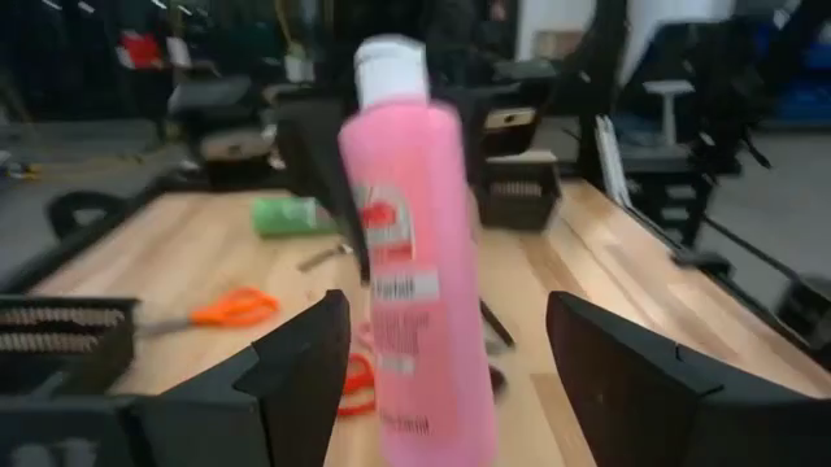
tcp to the white cap along the approach axis, how far
Report lengths in inches.
Roughly 2.8 inches ahead of the tips.
Check: the white cap lies to the left of the end effector? Reply YES or NO.
YES
